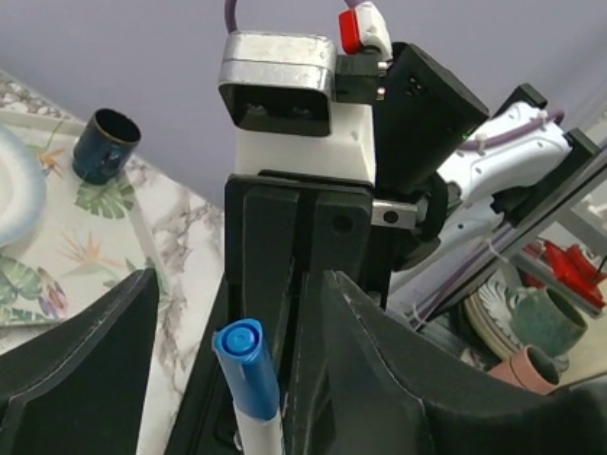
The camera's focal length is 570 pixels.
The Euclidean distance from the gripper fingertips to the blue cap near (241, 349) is 2.1 centimetres.
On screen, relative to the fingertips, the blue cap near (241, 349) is lower.
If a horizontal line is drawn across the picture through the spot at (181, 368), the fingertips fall above it.
